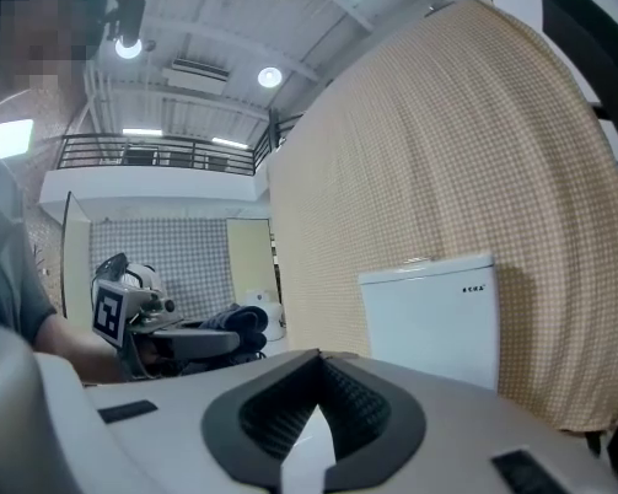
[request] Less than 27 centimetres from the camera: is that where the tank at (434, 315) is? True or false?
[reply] false
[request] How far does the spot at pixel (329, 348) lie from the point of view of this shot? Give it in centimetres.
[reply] Around 96.0 centimetres.
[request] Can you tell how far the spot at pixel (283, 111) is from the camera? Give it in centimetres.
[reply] Roughly 499.1 centimetres.
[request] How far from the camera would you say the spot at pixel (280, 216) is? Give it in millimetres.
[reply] 1448 millimetres or so.
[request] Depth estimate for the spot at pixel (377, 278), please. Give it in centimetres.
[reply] Looks like 48.5 centimetres.
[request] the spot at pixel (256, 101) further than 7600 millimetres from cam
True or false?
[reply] false
